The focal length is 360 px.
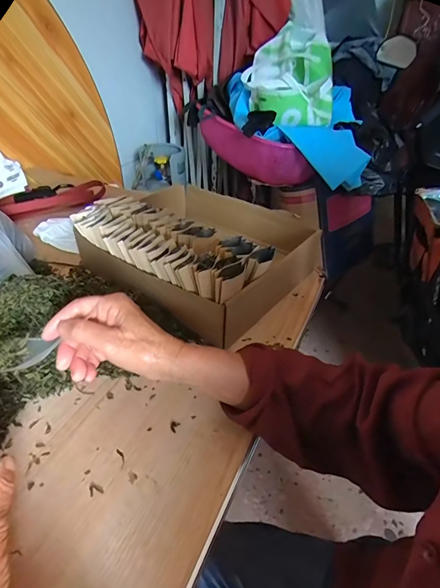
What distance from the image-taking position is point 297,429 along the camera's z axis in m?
0.35

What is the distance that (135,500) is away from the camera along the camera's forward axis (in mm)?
330

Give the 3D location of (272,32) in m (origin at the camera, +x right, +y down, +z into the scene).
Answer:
(0.201, -1.007, 1.369)

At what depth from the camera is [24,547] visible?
301 mm

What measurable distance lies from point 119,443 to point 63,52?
43.39 inches

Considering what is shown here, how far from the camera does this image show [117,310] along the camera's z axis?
0.33m

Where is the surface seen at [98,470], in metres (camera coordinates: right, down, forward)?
(-0.120, 0.174, 0.352)

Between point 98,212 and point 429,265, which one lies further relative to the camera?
point 429,265

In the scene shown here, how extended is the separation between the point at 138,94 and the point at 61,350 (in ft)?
5.56

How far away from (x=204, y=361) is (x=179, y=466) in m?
0.11

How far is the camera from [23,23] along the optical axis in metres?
0.89

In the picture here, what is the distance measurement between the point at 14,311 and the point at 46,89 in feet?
2.85

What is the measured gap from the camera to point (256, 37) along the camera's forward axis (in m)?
1.37

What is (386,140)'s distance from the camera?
127.3cm

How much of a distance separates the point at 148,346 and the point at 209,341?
0.575 ft

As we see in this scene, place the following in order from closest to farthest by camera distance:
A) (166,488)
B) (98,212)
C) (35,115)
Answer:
(166,488) < (98,212) < (35,115)

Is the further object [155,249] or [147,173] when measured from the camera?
[147,173]

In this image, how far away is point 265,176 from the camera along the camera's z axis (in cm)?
115.6

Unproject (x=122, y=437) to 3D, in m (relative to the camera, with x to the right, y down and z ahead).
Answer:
(-0.104, 0.153, 0.380)

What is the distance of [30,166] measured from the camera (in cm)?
98.1

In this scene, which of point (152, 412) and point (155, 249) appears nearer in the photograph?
point (152, 412)

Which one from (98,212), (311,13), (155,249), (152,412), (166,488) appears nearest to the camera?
(166,488)

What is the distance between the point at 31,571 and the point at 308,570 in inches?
15.08
